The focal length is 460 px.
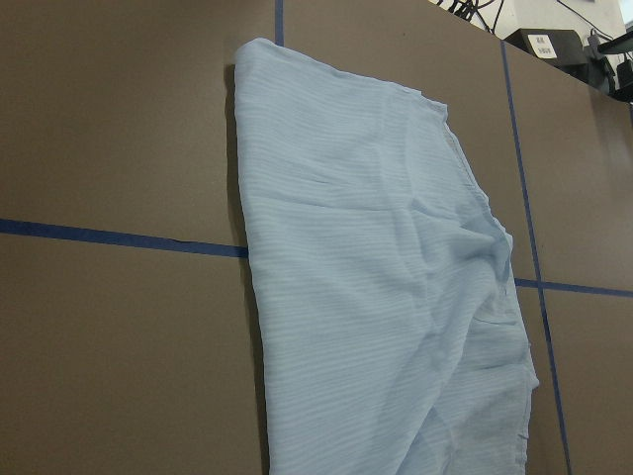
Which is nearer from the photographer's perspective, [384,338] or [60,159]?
[60,159]

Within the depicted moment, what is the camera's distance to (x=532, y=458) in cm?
53.3

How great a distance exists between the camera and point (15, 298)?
1.015 ft

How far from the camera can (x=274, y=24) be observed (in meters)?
0.494

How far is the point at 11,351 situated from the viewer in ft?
0.986

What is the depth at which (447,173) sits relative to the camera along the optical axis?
0.582m

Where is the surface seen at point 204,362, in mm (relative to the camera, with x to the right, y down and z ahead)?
(-89, 97, 365)

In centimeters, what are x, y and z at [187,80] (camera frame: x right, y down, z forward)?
(-11.8, -14.6, 42.0)

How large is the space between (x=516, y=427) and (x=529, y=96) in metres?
0.509

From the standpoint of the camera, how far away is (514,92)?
0.722 meters

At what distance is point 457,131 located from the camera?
0.618 m

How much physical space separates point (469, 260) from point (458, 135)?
0.177m

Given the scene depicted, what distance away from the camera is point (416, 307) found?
0.496m

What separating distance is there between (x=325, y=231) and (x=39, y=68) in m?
0.274

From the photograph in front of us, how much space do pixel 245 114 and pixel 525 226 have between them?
1.410ft

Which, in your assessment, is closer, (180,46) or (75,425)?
(75,425)

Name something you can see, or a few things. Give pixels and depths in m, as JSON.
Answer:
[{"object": "shirt", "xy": [376, 298], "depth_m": 0.467}]

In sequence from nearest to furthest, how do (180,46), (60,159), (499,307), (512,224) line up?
(60,159), (180,46), (499,307), (512,224)
